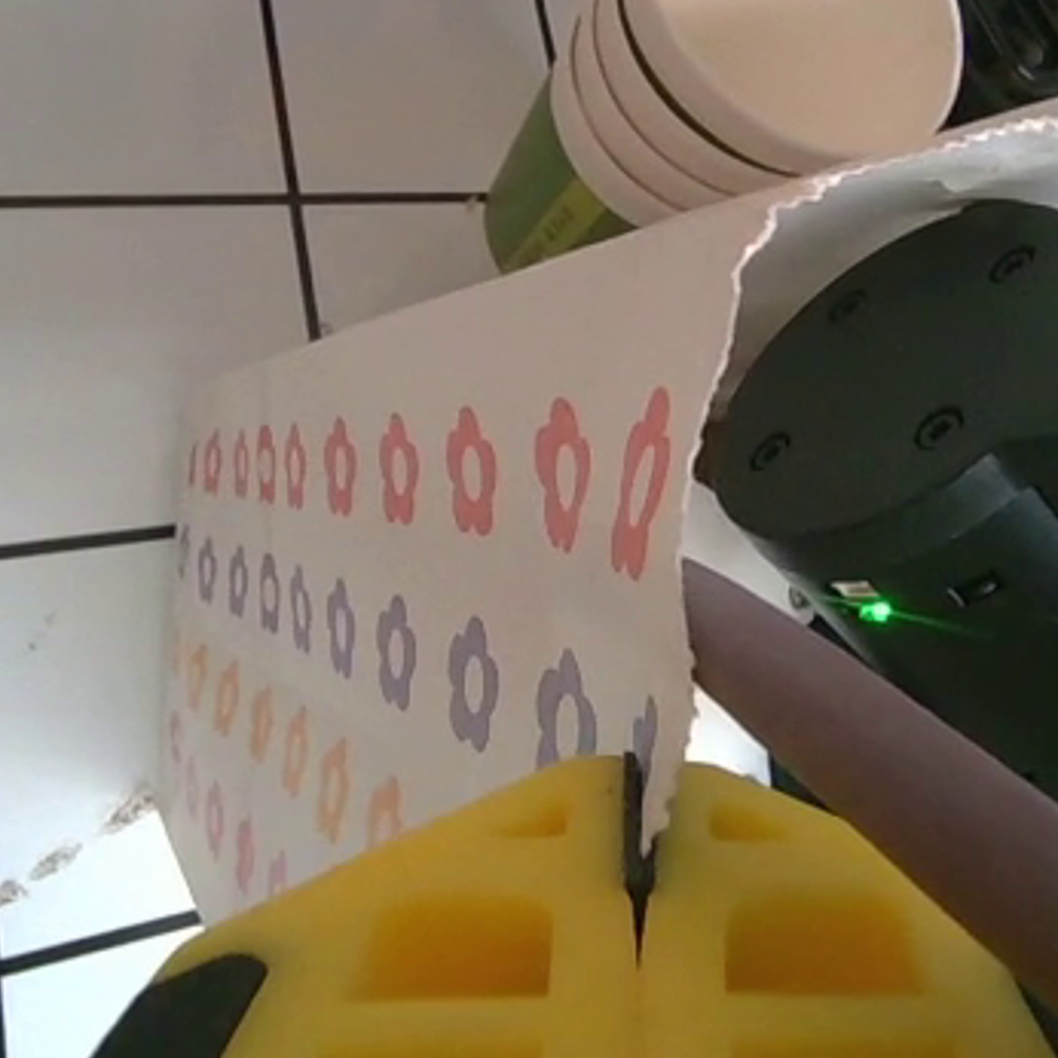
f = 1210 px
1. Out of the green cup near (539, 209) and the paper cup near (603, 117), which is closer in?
paper cup
